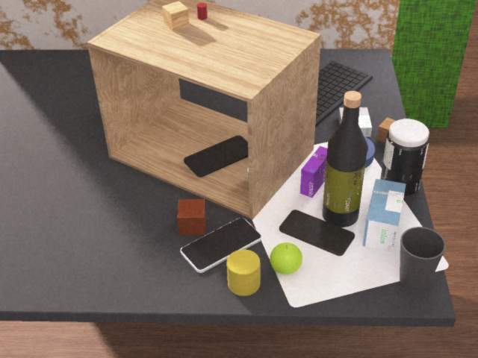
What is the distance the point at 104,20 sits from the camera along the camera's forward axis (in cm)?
189.6

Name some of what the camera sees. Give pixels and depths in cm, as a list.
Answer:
- box (384, 215): 132.8 cm
- phone (220, 245): 137.0 cm

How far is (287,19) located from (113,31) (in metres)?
0.612

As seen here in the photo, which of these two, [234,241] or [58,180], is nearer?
[234,241]

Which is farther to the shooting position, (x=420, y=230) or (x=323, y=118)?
(x=323, y=118)

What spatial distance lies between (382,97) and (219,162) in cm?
48.9

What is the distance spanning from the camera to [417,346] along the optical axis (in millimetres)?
2282

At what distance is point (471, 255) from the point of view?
257.5 centimetres

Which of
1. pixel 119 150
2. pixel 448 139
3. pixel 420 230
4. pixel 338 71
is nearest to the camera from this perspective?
pixel 420 230

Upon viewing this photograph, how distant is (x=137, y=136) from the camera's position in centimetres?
163.9

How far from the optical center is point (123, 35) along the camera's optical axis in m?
1.412

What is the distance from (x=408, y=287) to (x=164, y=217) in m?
0.514

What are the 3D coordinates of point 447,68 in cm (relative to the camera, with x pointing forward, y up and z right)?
(294.6, 47.2, 89.2)

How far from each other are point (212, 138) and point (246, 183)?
18.2 cm

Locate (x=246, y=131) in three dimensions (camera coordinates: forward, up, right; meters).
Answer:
(1.644, 0.113, 0.019)

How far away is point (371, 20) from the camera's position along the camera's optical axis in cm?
186.9

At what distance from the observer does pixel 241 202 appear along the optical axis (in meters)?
1.461

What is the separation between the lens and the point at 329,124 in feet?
5.478
